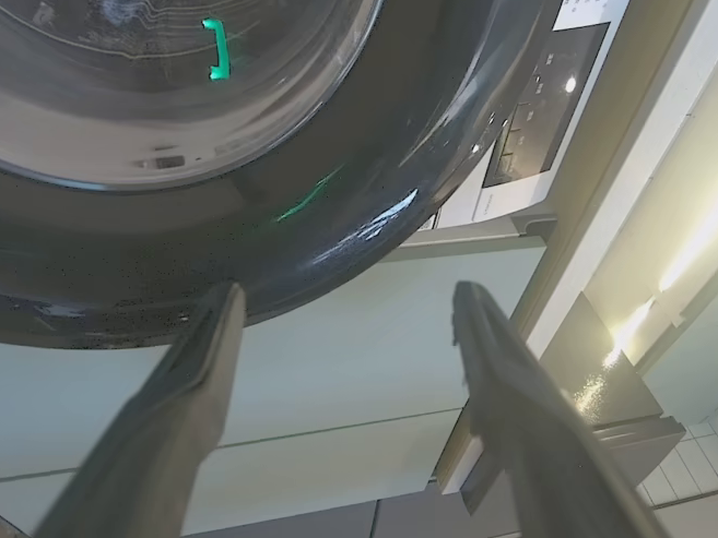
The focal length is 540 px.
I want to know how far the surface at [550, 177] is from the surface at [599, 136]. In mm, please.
About 60 millimeters
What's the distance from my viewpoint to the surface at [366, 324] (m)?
About 0.642 meters
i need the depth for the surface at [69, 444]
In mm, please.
About 764 millimeters
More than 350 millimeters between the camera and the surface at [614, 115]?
Yes
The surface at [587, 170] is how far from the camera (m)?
About 0.536 meters
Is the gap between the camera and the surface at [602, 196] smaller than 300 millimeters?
No
